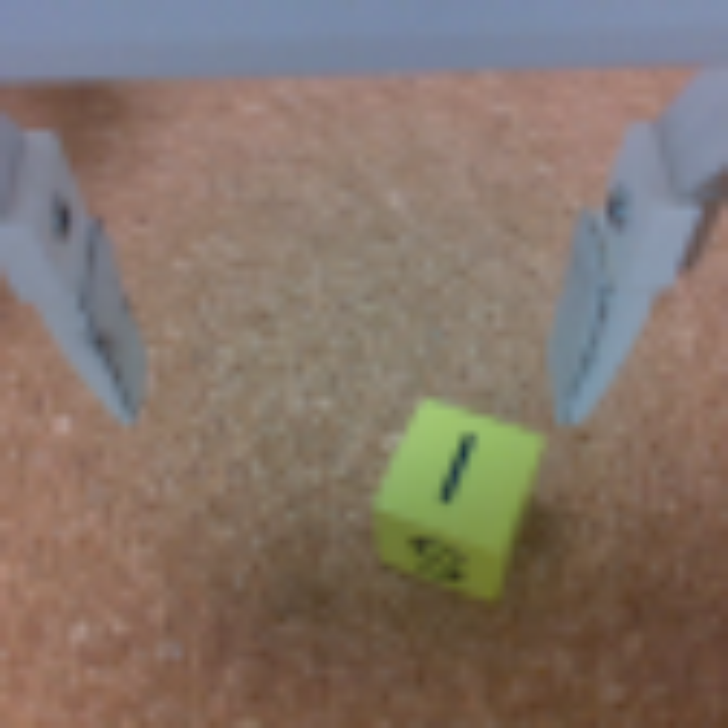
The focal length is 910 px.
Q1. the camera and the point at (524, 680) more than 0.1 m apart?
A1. yes

